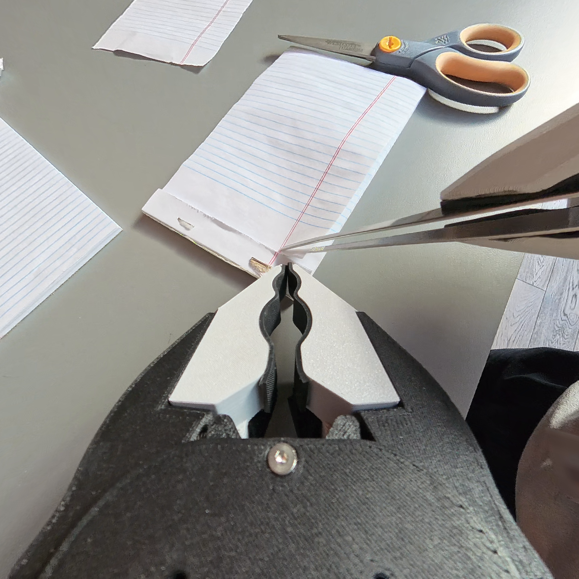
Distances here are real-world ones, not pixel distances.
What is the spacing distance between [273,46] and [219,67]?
0.054 metres

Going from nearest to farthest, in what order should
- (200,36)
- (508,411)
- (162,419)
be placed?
(162,419) < (200,36) < (508,411)

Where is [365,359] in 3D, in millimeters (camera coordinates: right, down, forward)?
(24, 22, 76)

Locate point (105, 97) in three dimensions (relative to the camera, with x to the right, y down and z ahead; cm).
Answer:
(-16.7, -17.3, 22.0)

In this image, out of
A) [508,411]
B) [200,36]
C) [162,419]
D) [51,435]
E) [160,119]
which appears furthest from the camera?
[508,411]

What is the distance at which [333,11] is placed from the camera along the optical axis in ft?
0.774

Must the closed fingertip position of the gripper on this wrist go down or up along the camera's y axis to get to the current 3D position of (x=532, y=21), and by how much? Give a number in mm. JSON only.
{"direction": "up", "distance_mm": 222}

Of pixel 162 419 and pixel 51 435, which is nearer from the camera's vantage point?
pixel 162 419

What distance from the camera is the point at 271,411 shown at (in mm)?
134

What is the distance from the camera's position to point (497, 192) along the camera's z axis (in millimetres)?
82

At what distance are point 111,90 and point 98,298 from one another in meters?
0.200

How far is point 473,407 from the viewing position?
14.79 inches

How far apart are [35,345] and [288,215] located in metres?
0.183

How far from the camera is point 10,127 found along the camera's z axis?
8.36 inches

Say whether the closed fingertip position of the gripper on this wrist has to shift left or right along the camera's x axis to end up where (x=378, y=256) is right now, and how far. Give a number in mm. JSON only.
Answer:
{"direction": "right", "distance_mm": 58}

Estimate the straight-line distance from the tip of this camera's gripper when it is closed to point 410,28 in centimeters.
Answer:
25.9

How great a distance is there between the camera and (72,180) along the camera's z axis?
0.633 ft

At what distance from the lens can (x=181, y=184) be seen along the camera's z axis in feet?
0.597

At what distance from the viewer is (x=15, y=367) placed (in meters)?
0.151

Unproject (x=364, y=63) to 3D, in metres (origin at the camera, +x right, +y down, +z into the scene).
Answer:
(0.065, -0.196, 0.210)

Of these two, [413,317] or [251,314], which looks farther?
[413,317]

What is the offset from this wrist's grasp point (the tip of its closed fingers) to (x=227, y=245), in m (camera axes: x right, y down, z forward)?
(-0.041, -0.016, 0.011)

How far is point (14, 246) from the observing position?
0.175m

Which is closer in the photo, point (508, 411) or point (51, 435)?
point (51, 435)

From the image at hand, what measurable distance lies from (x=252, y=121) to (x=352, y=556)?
0.797 ft

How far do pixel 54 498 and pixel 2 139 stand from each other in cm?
27.9

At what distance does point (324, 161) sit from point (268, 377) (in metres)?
0.166
